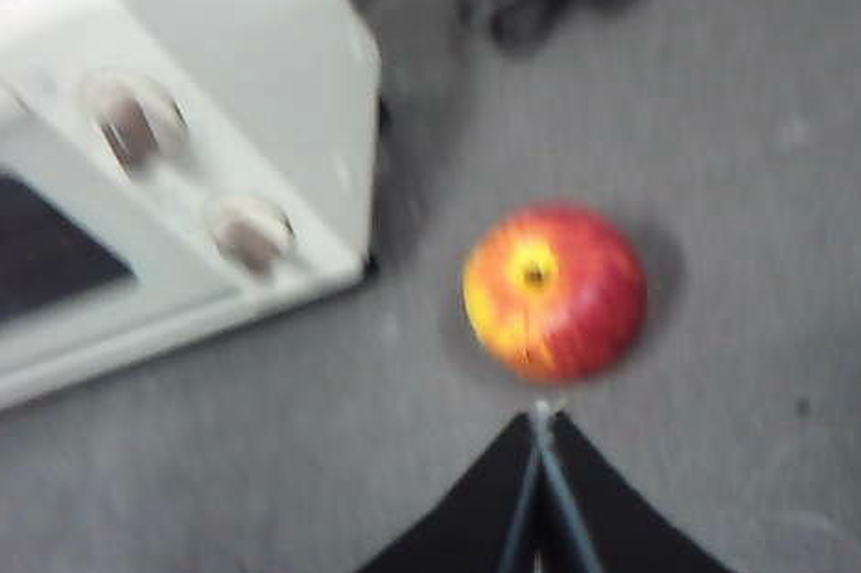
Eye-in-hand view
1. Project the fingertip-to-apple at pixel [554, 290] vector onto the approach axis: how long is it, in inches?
7.3 inches.
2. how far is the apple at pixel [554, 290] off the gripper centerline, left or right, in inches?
0.2 inches right.
